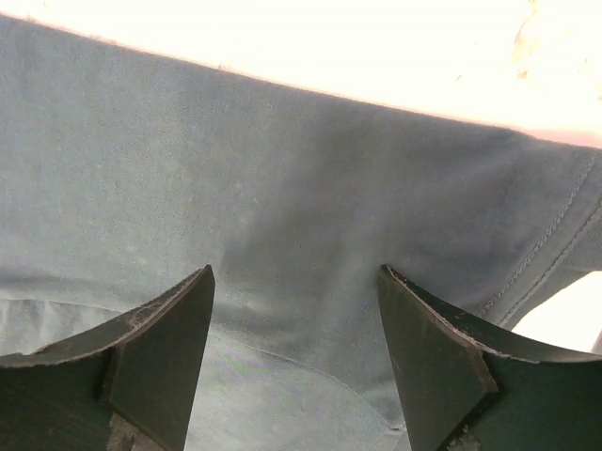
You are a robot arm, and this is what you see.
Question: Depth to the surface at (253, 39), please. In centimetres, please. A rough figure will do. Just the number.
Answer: 14

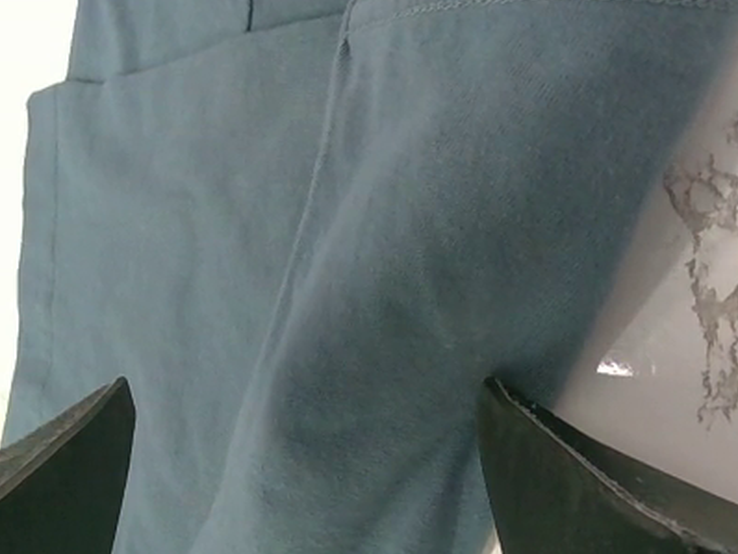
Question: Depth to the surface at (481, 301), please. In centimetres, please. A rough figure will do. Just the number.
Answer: 14

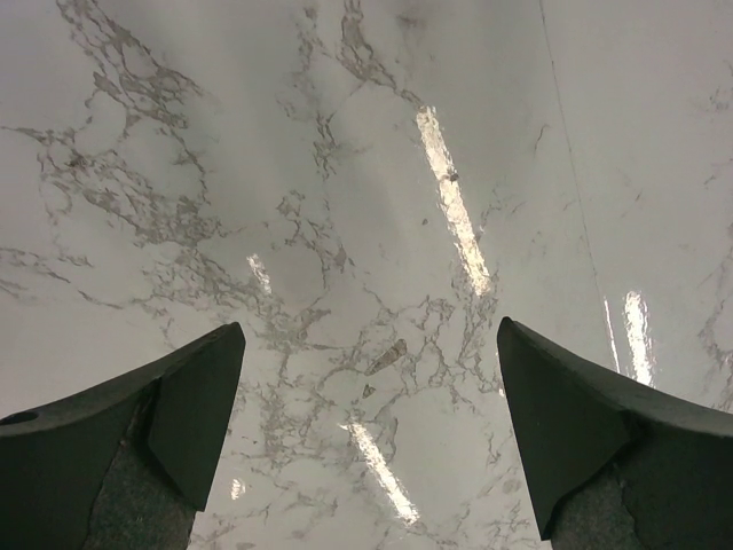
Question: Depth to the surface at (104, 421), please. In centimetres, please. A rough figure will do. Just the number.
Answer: 7

